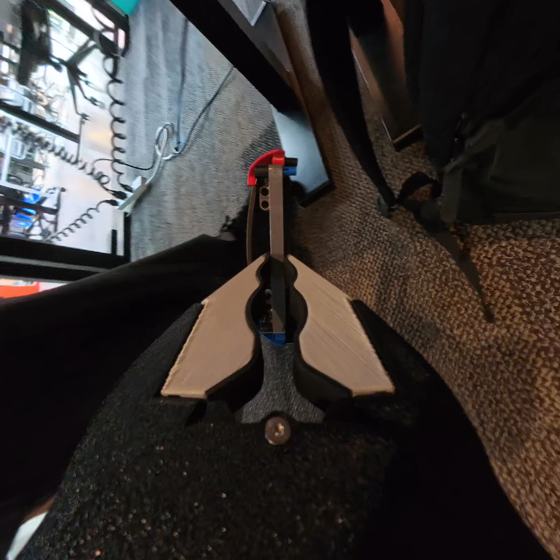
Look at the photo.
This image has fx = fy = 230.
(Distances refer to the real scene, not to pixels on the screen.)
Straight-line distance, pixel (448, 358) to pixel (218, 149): 78.4 cm.
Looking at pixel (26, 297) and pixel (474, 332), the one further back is pixel (474, 332).
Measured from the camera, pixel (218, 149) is 73.6 cm away.
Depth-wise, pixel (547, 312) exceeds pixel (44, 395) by 10.1 cm.
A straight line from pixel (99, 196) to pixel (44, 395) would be 126.9 cm long.
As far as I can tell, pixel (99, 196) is 110.9 cm from the camera.
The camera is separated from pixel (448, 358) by 31.1 cm.
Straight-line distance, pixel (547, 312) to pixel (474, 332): 7.0 cm.
